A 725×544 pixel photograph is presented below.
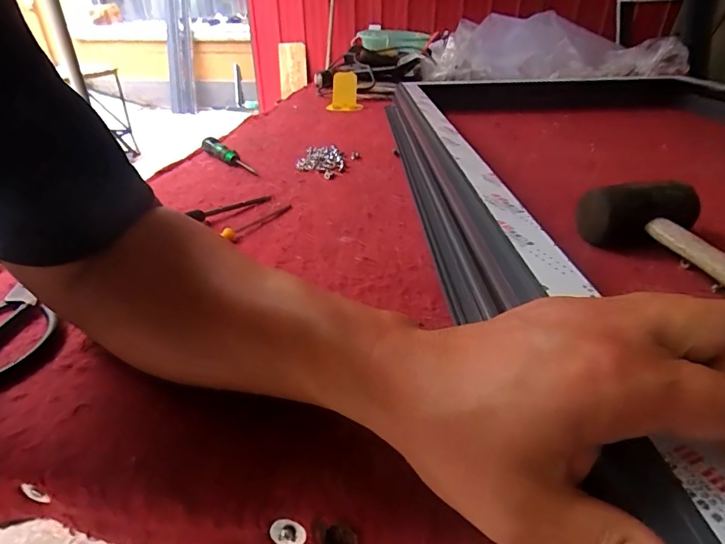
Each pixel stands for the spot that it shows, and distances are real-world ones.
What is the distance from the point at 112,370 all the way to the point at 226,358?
109 millimetres

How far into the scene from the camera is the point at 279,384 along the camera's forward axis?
23.2 cm

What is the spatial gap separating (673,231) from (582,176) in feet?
0.726

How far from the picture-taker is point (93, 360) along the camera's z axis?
0.306 meters

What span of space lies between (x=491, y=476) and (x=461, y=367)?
44mm

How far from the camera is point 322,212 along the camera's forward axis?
20.47 inches

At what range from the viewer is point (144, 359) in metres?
0.279

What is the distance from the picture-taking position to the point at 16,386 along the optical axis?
28.8cm

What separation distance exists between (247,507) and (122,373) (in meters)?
0.133

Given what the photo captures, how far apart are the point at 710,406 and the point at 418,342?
0.358 feet

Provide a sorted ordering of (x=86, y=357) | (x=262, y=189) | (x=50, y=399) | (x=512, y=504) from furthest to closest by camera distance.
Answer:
(x=262, y=189) > (x=86, y=357) > (x=50, y=399) > (x=512, y=504)

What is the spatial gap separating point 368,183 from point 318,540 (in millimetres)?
470

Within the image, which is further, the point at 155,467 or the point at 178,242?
the point at 178,242

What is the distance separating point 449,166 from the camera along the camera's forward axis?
1.607 feet

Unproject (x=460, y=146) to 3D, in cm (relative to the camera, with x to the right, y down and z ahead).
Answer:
(12.4, -15.9, 55.3)

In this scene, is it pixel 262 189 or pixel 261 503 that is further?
pixel 262 189

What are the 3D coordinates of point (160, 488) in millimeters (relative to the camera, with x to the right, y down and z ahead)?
(-106, 114, 230)

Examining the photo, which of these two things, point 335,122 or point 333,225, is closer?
point 333,225

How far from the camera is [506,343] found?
181 millimetres

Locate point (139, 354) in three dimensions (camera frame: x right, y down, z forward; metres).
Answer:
(-0.143, 0.053, 0.280)

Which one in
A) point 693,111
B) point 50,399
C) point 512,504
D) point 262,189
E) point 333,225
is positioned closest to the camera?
point 512,504

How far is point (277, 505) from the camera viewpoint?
0.743 feet

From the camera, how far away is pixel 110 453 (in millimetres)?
242
